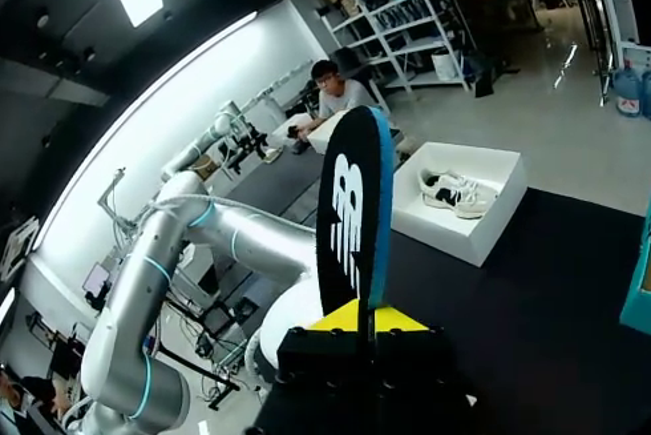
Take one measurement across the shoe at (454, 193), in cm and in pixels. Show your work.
Actual size ~ 10.7 cm
Edges: (449, 208), (461, 175)
Size in the image = sqrt((461 - 449)**2 + (208 - 175)**2) = 35 px
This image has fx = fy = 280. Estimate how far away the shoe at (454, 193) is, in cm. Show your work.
Distance from the camera = focal length * actual size / size in the image = 280 * 10.7 / 35 = 85.6 cm
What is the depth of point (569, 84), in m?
2.332
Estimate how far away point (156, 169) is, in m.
3.459
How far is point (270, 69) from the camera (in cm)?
417.8
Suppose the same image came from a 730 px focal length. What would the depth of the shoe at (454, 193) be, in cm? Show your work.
Distance from the camera = focal length * actual size / size in the image = 730 * 10.7 / 35 = 223.2 cm
